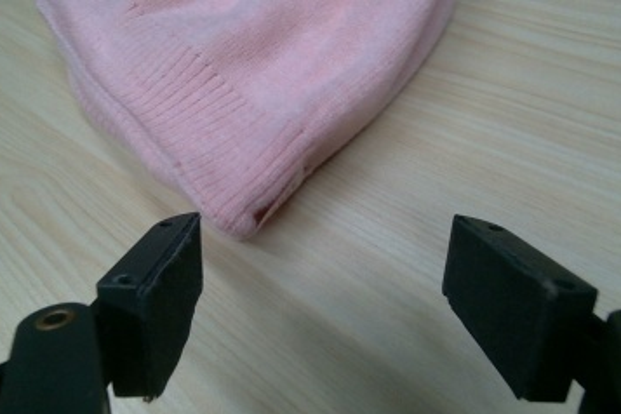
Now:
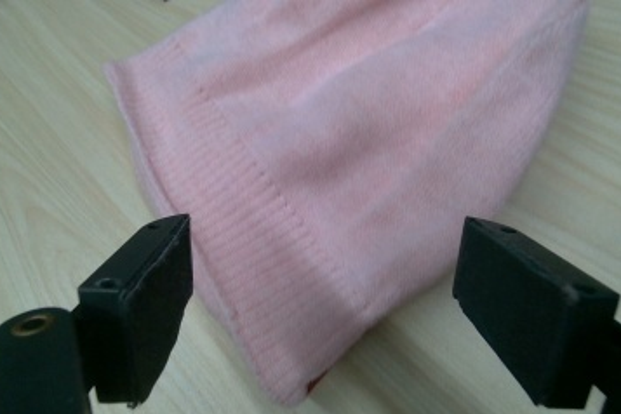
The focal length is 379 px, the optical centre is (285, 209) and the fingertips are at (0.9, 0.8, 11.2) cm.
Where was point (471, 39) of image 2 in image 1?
out of view
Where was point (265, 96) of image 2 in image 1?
[198, 9]
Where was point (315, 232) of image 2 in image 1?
[253, 101]
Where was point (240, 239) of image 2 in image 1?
[182, 115]
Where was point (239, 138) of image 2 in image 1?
[173, 33]
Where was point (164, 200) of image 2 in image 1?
[104, 93]
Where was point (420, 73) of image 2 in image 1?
out of view
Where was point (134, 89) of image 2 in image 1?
[70, 19]
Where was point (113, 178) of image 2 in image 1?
[55, 109]
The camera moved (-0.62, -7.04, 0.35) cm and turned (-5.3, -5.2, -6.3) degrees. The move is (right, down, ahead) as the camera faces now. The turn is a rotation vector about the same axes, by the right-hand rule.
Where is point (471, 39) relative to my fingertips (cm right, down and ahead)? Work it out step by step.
In image 1: out of view, so can't triangulate
Estimated depth ≈ 16.1 cm
Right of the camera = (x - centre x) · depth / focal length = (471 - 285) · 16.1 / 379 = 7.9 cm
Down from the camera = (y - centre y) · depth / focal length = (39 - 209) · 16.1 / 379 = -7.2 cm
From the fingertips = (right, down, depth) - fingertips = (7.9, -7.2, 16.1) - (0.9, 0.8, 11.2) = (7.0, -8.0, 4.9) cm
Between the fingers? no
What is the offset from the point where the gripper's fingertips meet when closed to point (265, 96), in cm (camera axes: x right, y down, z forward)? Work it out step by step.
In image 1: (198, 9)
Lens distortion: small
With the camera's turn undone = (198, 9) rotated by (5.3, 5.2, 6.3) degrees = (255, -42)
Parallax in y = -42 - 96 = -138 px
Pixels from centre = -42 - 209 = -251 px
Depth = (focal length · move down - pixels from centre · move ahead) / parallax = (379 · (-7.04) - (-251) · 0.35) / (-138) = (-2668.16 - (-87.85)) / (-138) = -2580.31 / (-138) = 18.7 cm
Right of the camera = (x - centre x) · depth / focal length = (265 - 285) · 18.7 / 379 = -1.0 cm
Down from the camera = (y - centre y) · depth / focal length = (96 - 209) · 18.7 / 379 = -5.6 cm
From the fingertips = (right, down, depth) - fingertips = (-1.0, -5.6, 18.7) - (0.9, 0.8, 11.2) = (-1.9, -6.4, 7.5) cm
Between the fingers? no
